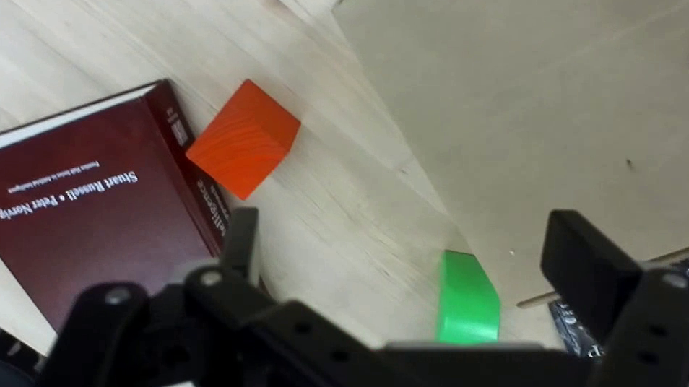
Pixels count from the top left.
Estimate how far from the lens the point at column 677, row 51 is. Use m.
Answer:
Roughly 0.251 m
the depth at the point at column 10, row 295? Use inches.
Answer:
Roughly 19.6 in
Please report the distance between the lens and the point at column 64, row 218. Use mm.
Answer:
Roughly 396 mm
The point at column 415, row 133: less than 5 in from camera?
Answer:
No
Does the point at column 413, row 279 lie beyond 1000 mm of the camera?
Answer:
No
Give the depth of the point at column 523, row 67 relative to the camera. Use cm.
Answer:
Roughly 26.0 cm
